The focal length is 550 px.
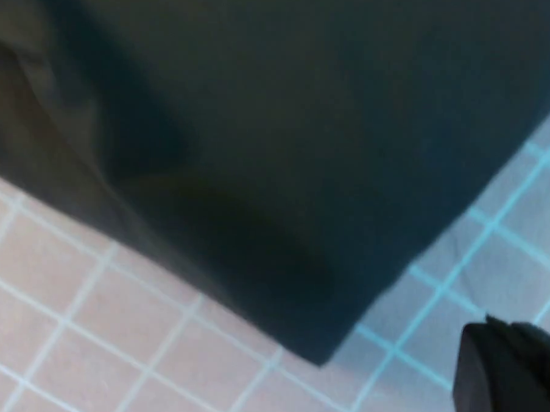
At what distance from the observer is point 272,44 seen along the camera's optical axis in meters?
0.239

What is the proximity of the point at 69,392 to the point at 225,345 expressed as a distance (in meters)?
0.081

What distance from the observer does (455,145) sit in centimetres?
24.6

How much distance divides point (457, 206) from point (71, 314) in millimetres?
188

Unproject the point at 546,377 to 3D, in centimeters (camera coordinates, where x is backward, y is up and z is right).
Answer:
(-9.9, -3.1, 4.9)

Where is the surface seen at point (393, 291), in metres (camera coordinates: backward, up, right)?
(-0.262, -0.041, 0.057)

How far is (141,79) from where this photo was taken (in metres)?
0.241

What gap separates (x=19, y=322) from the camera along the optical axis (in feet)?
0.872

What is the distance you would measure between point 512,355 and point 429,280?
162 millimetres

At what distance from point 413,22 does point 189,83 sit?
100mm

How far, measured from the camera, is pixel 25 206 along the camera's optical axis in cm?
25.4

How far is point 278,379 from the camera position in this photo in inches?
10.65

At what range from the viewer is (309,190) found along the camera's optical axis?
0.249 m

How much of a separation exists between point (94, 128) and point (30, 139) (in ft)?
0.100

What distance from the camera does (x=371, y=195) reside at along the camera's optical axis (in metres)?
0.250

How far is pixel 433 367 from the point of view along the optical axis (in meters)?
0.268

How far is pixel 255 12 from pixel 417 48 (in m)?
0.071

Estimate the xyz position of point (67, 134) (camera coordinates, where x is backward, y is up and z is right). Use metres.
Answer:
(-0.245, 0.031, -0.091)
